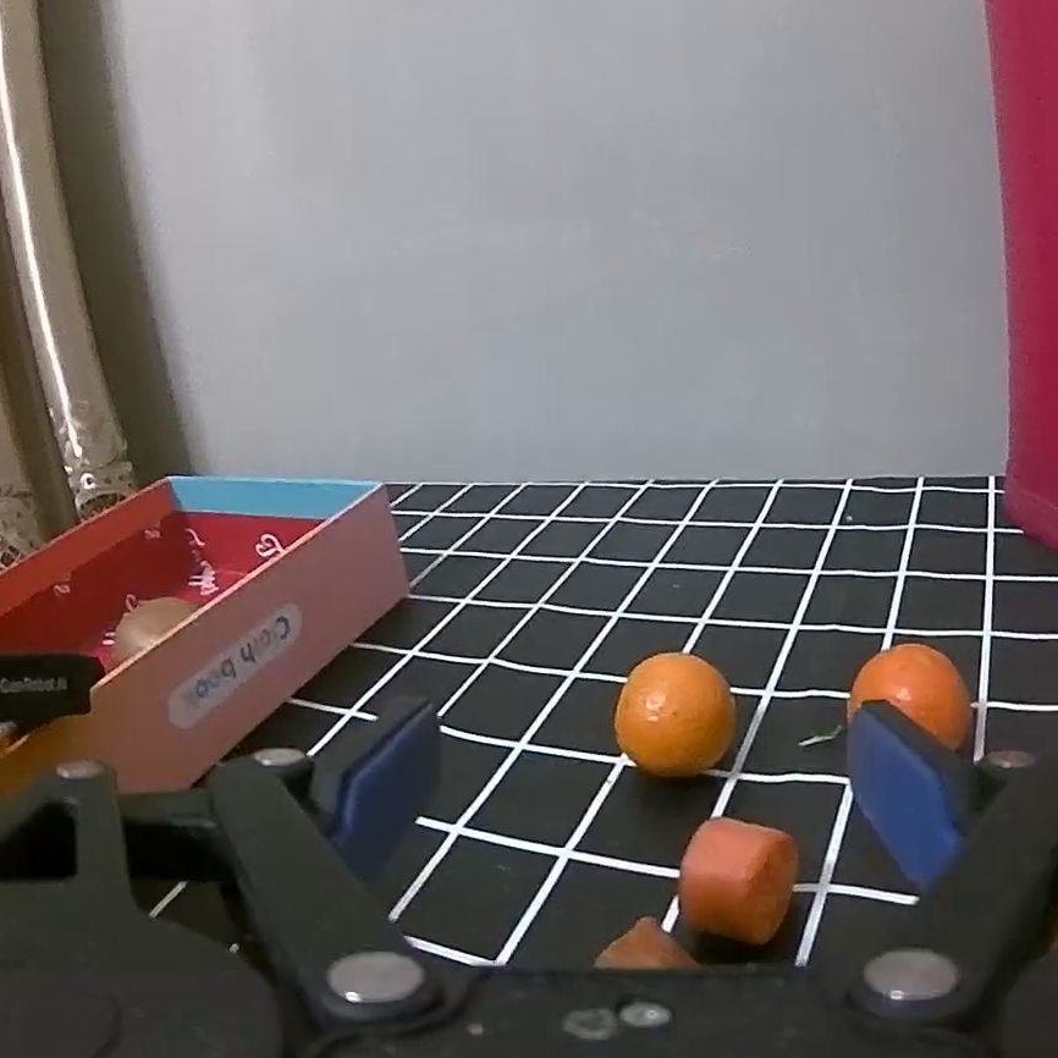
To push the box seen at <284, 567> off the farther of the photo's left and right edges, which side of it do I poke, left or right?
left

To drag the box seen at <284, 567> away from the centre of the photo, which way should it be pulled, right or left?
left

